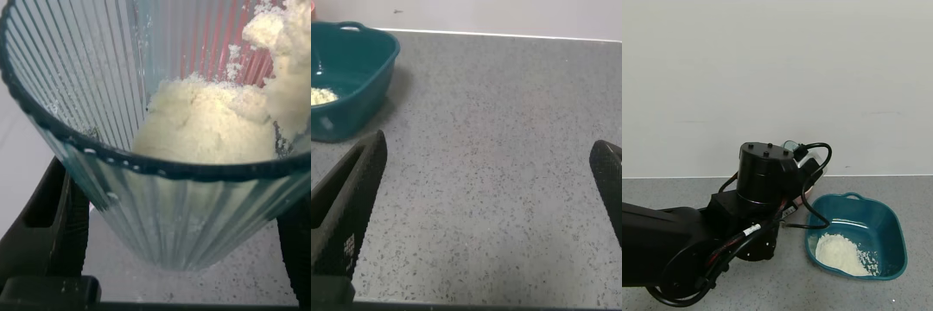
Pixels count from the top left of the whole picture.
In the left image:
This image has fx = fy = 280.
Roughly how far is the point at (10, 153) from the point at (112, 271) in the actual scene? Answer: Around 28.2 cm
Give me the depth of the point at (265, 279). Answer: Around 29.4 cm
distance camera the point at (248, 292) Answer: Around 30.5 cm
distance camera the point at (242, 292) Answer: Around 31.0 cm
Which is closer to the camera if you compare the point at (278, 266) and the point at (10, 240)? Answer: The point at (10, 240)
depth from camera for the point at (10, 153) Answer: Around 48.2 cm
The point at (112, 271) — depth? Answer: Around 52.0 cm
